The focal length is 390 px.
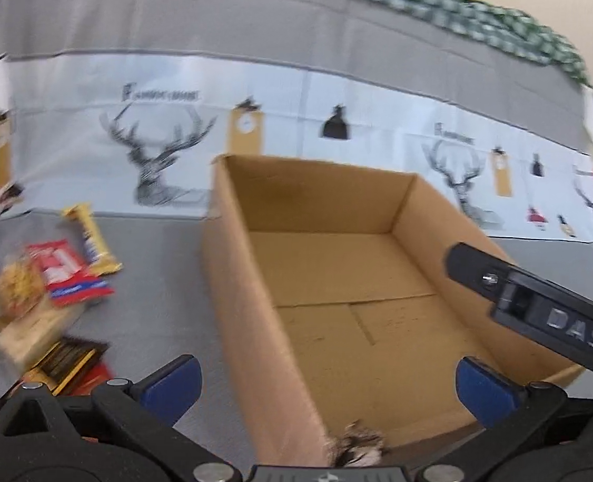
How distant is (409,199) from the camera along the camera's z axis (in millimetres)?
537

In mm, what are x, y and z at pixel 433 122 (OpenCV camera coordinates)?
(288, -257, 776)

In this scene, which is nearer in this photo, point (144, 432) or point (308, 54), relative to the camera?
point (144, 432)

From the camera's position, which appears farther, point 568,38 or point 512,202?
point 568,38

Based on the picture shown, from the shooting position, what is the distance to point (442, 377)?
0.371m

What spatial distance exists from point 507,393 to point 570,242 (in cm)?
100.6

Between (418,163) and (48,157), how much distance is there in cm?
68.9

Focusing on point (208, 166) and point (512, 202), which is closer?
point (208, 166)

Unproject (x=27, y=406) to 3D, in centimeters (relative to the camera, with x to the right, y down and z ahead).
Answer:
(-6.7, 3.8, 7.3)

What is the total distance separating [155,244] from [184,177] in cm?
17.3

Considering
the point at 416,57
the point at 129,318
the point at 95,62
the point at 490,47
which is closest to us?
the point at 129,318

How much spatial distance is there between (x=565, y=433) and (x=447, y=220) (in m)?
0.431

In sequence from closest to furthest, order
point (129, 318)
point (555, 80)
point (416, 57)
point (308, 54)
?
point (129, 318), point (308, 54), point (416, 57), point (555, 80)

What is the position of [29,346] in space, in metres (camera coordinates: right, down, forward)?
(-0.235, 0.086, 0.274)

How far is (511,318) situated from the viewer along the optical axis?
0.138 meters

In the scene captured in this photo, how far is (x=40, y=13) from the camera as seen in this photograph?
0.447 m

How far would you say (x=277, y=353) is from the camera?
21.8 cm

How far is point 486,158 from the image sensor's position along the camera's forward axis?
0.837 meters

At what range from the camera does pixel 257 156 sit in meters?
0.437

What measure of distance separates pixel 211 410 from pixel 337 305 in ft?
0.606

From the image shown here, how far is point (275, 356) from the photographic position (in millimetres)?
223

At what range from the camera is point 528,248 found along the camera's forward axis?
0.742 metres

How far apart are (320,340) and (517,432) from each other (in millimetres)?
325
